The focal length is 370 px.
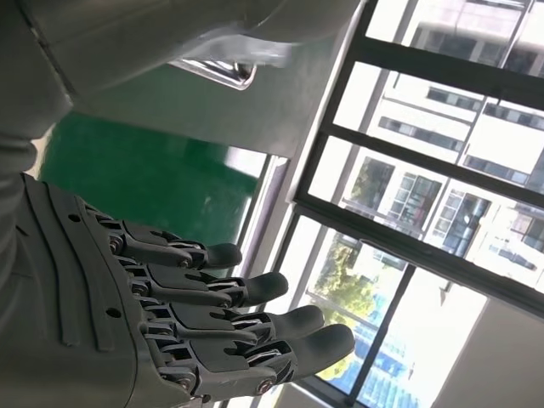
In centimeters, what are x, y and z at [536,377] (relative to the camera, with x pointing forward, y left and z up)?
(198.5, -145.5, -95.6)

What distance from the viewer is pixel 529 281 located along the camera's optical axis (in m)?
2.101

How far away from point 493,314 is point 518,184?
0.783 m

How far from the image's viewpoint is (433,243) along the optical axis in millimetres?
2336

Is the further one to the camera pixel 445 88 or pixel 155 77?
pixel 445 88

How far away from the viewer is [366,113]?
8.343 ft

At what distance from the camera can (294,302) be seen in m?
2.760

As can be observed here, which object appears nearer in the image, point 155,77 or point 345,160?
point 155,77

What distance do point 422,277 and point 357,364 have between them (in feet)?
2.547

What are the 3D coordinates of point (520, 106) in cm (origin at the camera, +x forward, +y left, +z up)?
(215.6, -146.8, 57.5)

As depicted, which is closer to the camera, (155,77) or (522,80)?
(155,77)

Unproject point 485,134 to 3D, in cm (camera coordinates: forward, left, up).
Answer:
(223.6, -130.7, 42.4)

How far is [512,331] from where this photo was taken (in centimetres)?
205.0

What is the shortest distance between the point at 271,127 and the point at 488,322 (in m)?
2.092

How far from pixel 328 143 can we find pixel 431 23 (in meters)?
0.990

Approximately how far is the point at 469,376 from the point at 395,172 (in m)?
1.302

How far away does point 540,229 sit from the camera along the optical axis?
2.096 meters

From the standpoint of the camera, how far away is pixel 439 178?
233.8 cm

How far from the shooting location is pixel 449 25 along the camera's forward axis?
2290mm

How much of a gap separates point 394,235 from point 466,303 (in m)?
0.590

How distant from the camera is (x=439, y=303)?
2324 mm
